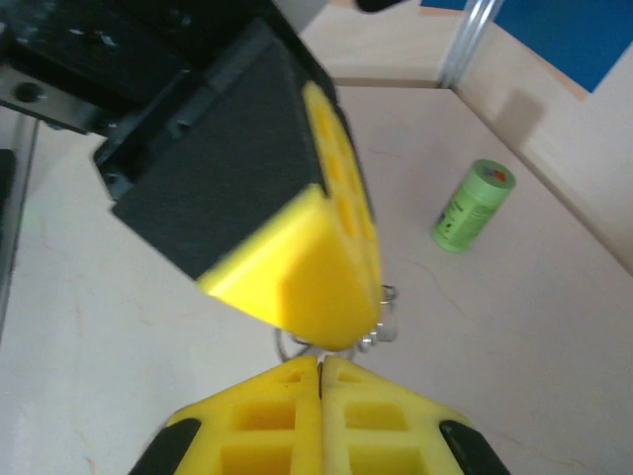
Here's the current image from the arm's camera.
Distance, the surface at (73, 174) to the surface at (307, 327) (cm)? Approximately 44.9 centimetres
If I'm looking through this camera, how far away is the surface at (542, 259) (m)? Approximately 0.500 metres
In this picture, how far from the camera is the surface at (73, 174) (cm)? Approximately 43.6 centimetres
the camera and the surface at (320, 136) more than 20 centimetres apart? Nope
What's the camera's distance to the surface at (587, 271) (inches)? Approximately 19.7 inches
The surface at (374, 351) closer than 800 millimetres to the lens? Yep
